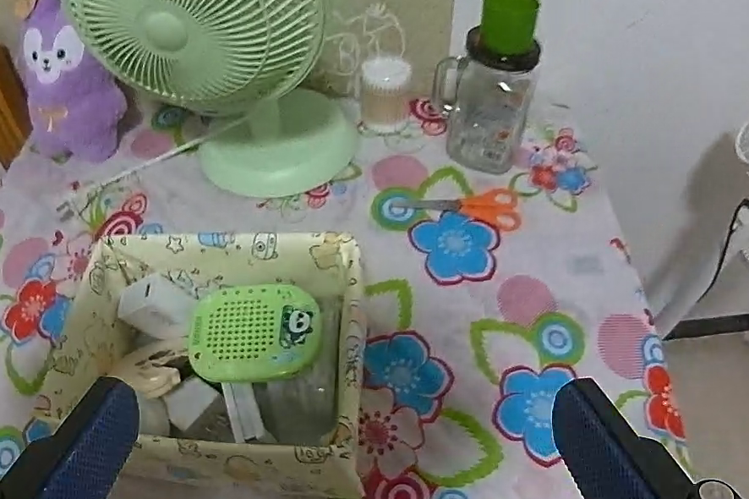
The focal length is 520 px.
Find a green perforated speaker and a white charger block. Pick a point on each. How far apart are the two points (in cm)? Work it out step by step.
Green perforated speaker: at (260, 333), depth ≈ 33.6 cm
White charger block: at (155, 306), depth ≈ 35.1 cm
Offset in the image plane ≈ 8.1 cm
Depth offset = 35.1 - 33.6 = 1.5 cm
Distance = √(offset in the image plane² + depth offset²) = √(8.1² + 1.5²) = 8.2 cm
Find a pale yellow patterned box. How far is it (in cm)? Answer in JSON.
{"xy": [256, 468], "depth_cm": 26.6}
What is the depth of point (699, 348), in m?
1.161
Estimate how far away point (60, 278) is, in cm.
45.6
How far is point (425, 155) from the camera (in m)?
0.551
